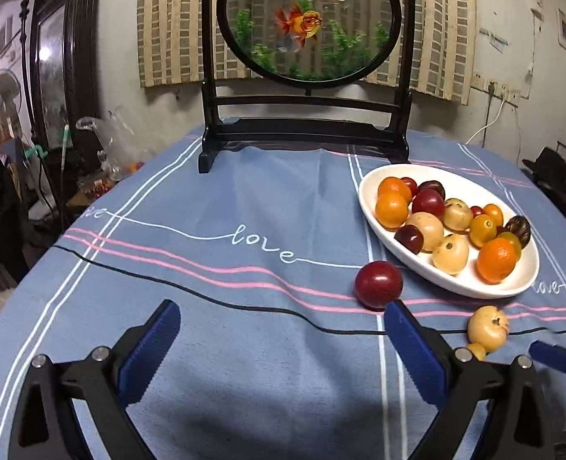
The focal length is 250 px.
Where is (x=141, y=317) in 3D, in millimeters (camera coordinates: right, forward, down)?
(-114, 173, 71)

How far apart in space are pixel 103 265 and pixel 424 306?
0.311 metres

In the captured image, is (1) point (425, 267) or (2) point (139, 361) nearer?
(2) point (139, 361)

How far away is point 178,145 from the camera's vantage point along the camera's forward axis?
0.455 m

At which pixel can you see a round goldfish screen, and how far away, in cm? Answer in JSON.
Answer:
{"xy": [306, 132], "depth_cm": 42.4}

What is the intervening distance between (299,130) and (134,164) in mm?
886

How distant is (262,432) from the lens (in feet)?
0.383

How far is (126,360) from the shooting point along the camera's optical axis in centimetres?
6.2

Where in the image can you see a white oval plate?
[499,287]

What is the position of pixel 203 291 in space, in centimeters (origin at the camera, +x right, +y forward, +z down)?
(-6.6, 19.9, 5.1)

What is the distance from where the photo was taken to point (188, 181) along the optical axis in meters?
0.352

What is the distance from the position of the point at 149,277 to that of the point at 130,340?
14.8 centimetres

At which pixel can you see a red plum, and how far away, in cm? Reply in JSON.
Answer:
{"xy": [378, 285], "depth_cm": 17.8}

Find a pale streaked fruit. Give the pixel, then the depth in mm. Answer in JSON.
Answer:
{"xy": [488, 326], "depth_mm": 141}

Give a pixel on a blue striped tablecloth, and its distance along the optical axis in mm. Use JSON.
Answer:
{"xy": [240, 264], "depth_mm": 219}

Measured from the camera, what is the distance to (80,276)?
19.6 cm

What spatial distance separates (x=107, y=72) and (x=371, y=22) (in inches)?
54.69

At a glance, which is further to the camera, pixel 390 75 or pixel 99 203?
pixel 390 75

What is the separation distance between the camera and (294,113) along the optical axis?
1.012 metres

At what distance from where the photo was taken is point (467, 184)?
0.318 metres

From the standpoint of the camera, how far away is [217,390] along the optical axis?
13.7 cm

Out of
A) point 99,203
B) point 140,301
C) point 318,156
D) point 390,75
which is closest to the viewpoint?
point 140,301
